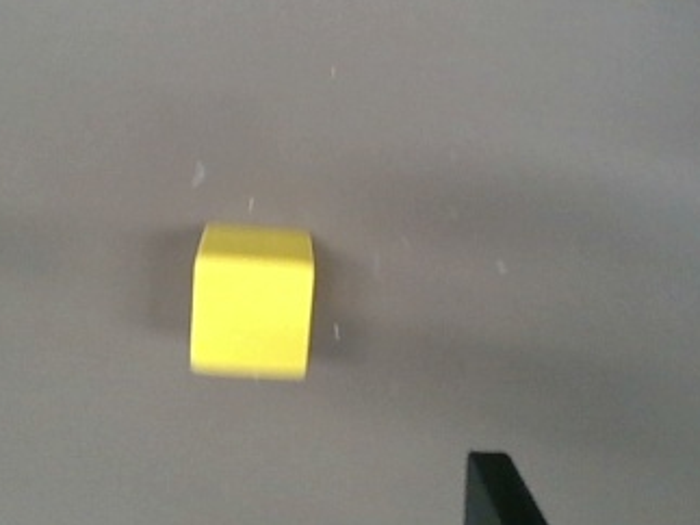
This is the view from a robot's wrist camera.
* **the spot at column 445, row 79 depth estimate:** 0.373 m.
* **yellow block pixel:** column 252, row 300
